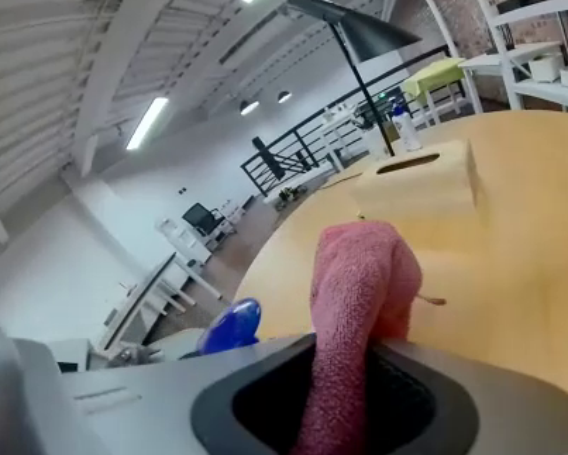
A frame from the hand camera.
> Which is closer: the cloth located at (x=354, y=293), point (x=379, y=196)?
cloth located at (x=354, y=293)
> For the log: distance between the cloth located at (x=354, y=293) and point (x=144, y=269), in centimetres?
415.8
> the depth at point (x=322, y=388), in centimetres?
6.1
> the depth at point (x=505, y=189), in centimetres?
21.9
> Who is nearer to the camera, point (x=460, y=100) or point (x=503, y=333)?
point (x=503, y=333)
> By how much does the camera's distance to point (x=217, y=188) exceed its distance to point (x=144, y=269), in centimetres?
130.3
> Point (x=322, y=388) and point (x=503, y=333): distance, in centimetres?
20.7
